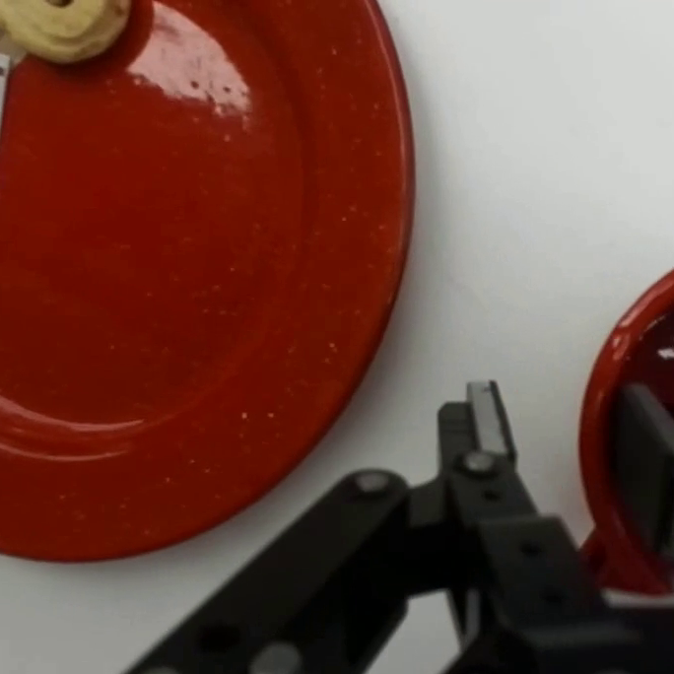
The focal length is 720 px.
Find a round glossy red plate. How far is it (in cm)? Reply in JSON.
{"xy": [76, 385], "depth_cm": 27.1}
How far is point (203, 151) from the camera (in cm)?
25.7
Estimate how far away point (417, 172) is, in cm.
25.0
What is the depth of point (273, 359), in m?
0.249
